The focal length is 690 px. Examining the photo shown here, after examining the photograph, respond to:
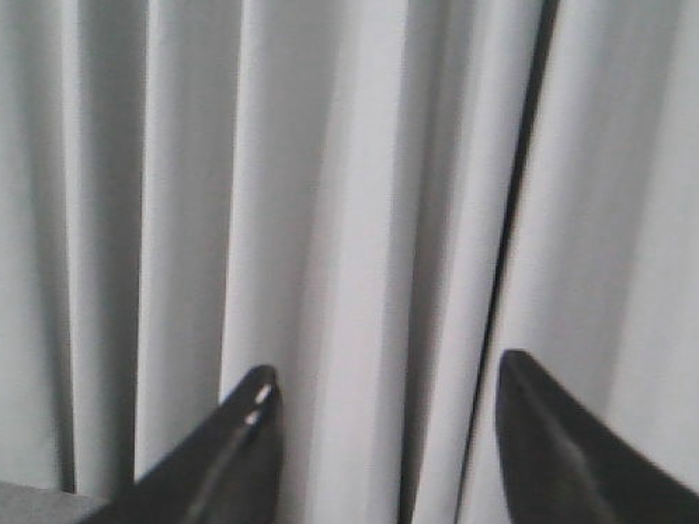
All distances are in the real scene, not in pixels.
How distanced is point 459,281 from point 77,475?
17.69 inches

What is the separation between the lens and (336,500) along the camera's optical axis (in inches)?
27.06

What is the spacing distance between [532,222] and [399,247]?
0.382 ft

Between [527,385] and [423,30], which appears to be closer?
[527,385]

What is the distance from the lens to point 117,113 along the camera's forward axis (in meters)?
0.684

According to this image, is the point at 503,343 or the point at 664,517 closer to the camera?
the point at 664,517

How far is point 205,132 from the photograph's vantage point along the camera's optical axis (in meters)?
0.671

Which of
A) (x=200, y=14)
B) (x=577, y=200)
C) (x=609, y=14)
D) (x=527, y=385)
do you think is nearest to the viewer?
(x=527, y=385)

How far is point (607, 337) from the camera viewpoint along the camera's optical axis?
0.631m

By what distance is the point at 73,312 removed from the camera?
0.698 meters

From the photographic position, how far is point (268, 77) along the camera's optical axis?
2.007 feet

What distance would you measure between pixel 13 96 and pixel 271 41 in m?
0.269

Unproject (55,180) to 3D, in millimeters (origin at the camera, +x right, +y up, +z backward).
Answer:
(-300, 84, -724)

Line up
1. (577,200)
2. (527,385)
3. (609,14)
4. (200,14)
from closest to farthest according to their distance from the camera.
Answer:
(527,385) → (609,14) → (577,200) → (200,14)

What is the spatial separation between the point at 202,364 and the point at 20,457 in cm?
21.1

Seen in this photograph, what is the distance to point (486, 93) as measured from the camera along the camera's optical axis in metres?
0.558

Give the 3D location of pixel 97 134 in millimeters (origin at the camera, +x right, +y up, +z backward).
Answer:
(-242, 123, -675)

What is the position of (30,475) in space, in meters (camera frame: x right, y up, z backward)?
(-0.329, -0.219, -0.752)

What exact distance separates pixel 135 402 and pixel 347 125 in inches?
14.79

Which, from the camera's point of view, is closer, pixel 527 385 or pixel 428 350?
pixel 527 385

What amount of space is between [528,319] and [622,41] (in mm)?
245

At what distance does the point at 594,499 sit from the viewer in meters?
0.075

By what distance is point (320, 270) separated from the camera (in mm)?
672
